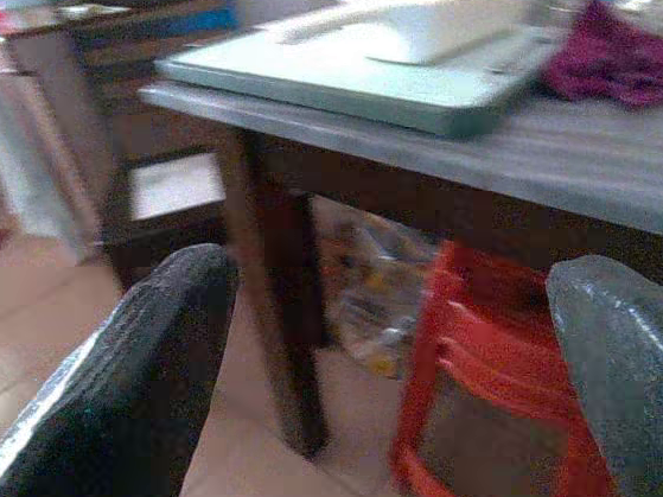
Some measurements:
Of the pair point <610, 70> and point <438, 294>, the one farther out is point <438, 294>.
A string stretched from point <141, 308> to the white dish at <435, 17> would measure 39 cm.
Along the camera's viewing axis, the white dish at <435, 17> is 39 cm out.
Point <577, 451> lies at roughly 52 cm from the camera.
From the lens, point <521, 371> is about 50 cm away.
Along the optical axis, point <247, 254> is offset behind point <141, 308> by 54 cm.
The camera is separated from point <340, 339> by 107 cm.
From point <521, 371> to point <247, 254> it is 35 cm.
